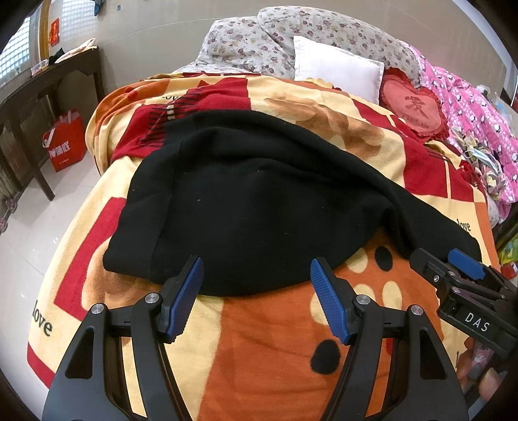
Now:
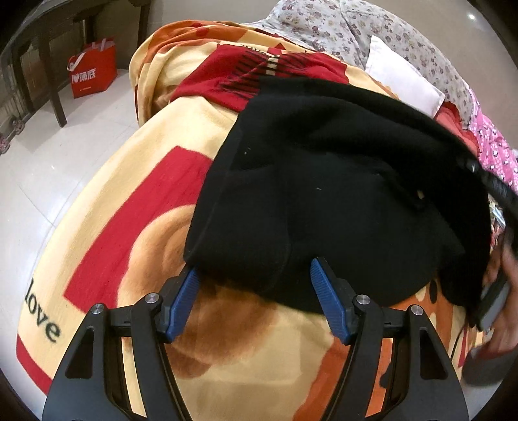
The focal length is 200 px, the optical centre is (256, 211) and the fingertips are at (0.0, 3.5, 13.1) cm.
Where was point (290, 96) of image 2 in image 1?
[185, 134]
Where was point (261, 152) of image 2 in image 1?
[146, 188]
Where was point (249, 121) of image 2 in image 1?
[143, 167]
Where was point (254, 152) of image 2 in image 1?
[141, 189]
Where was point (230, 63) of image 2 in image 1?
[143, 121]
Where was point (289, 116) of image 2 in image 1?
[173, 155]
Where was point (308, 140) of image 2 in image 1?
[197, 165]
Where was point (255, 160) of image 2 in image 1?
[143, 194]
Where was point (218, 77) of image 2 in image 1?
[138, 135]
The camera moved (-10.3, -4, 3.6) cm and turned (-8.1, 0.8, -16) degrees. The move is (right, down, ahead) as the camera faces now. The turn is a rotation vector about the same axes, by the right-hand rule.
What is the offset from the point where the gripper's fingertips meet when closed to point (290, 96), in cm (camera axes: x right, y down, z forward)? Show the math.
Same point in image 1: (185, 134)
Lens distortion: too large to triangulate
Depth by eye ≈ 18.1 cm
Right of the camera ≈ 3.5 cm
Down from the camera ≈ -12.0 cm
From the fingertips = (right, down, depth) - fingertips = (3.5, -12.0, 18.1) - (0.0, 3.5, 13.1) = (3.5, -15.5, 5.0) cm
If I closed now, would that point be between the fingertips? no
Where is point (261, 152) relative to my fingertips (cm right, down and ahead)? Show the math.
Same point in image 1: (146, 188)
Lens distortion: too large to triangulate
Depth by eye ≈ 14.4 cm
Right of the camera ≈ 0.3 cm
Down from the camera ≈ -4.4 cm
From the fingertips = (right, down, depth) - fingertips = (0.3, -4.4, 14.4) - (0.0, 3.5, 13.1) = (0.3, -7.9, 1.3) cm
If I closed now, would that point be between the fingertips? no
